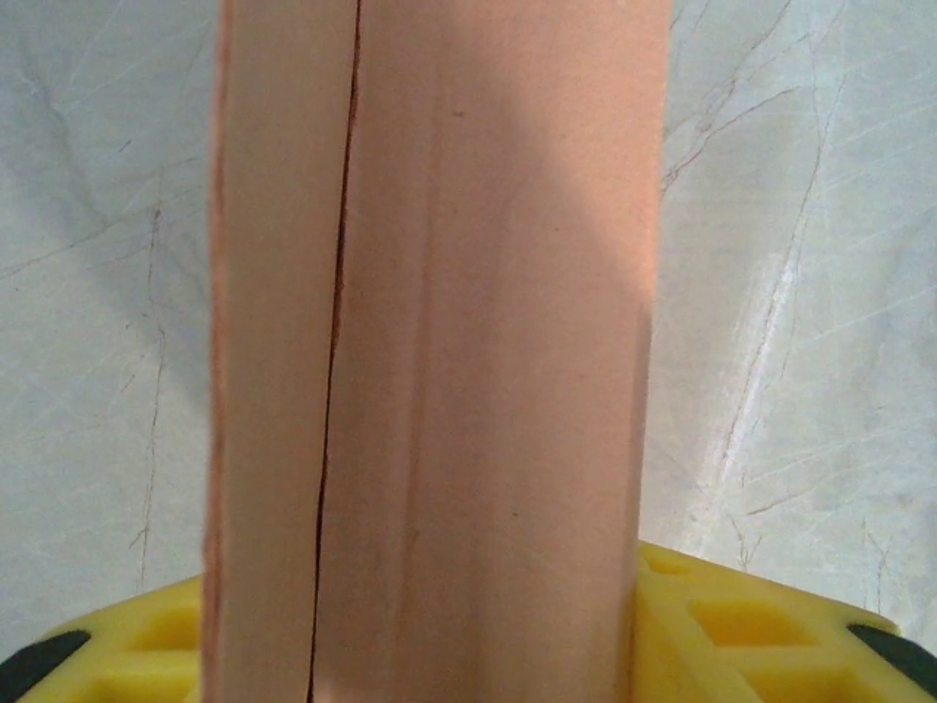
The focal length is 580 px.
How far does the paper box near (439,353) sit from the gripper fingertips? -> 4.3 centimetres
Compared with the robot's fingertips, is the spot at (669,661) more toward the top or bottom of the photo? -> bottom
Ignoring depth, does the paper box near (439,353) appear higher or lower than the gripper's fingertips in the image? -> higher
